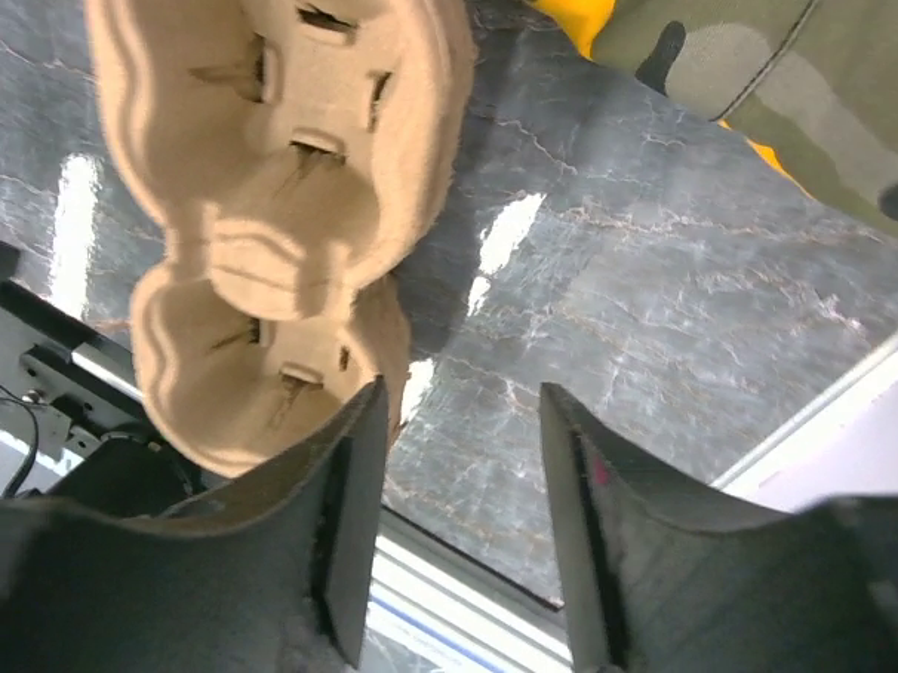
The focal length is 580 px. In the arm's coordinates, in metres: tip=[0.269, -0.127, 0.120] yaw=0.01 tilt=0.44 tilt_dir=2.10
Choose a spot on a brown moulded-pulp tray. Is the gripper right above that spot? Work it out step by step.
Brown moulded-pulp tray: at (282, 98)
Where the gripper would land: (524, 248)
Gap right in the image ≈ -0.083 m
Gap up in the image ≈ 0.062 m
Image right, in the arm's axes = (cos(yaw), sin(yaw)) = (cos(0.01), sin(0.01)) = (1.000, 0.010)
Image up, in the arm's axes = (-sin(yaw), cos(yaw)) = (-0.010, 1.000)
Move = gap right × image right + gap up × image up = -0.083 × (1.000, 0.010) + 0.062 × (-0.010, 1.000) = (-0.084, 0.061) m
New position = tip + move = (0.269, -0.127) + (-0.084, 0.061) = (0.185, -0.066) m
Length of the move = √((-0.084)² + 0.061²) = 0.104 m
Lined up (within 0.02 m)? 0.104 ≥ 0.02, so no
